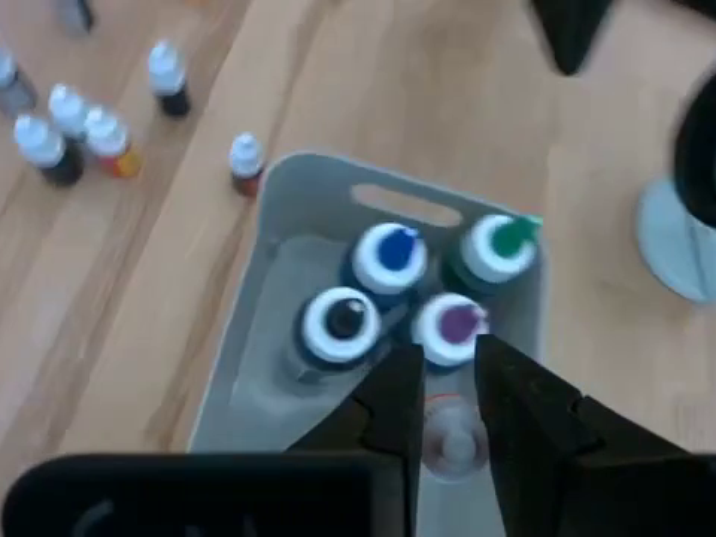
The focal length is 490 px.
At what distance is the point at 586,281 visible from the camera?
32.2 cm

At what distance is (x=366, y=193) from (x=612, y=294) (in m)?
0.186

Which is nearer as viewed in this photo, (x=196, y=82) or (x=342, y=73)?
(x=196, y=82)

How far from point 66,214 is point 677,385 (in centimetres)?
39.4

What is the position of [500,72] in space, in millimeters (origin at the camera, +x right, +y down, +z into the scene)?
(111, -153, 366)

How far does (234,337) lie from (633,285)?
0.889 feet

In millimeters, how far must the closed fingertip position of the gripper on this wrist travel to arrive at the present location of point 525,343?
123

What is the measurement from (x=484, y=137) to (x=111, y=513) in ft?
1.129

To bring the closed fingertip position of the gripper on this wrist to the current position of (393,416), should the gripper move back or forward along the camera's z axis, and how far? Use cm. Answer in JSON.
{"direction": "back", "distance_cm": 4.0}

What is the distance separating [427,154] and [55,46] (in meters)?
0.236

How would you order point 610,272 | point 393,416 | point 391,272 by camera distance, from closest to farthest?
point 393,416 → point 391,272 → point 610,272

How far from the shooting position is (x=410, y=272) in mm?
215

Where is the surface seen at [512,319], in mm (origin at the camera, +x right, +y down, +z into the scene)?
(76, 25, 231)

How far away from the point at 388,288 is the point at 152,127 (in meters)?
0.187

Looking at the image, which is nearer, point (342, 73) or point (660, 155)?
point (342, 73)

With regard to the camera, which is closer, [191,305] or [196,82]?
[191,305]

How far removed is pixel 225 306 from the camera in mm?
275

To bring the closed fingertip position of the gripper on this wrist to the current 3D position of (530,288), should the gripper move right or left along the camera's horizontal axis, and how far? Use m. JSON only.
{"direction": "right", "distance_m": 0.061}

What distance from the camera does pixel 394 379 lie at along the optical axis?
0.080 metres

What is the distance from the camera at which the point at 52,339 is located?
0.255 meters

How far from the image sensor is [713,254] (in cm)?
33.1

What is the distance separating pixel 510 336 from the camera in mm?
229

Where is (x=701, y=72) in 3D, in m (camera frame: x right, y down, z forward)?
(0.314, -0.180, 0.410)

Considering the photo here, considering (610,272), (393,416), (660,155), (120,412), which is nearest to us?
(393,416)

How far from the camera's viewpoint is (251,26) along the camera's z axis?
1.103 feet

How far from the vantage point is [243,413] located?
0.259 metres

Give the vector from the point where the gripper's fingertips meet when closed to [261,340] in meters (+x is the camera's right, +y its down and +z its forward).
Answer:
(-0.073, 0.021, 0.165)
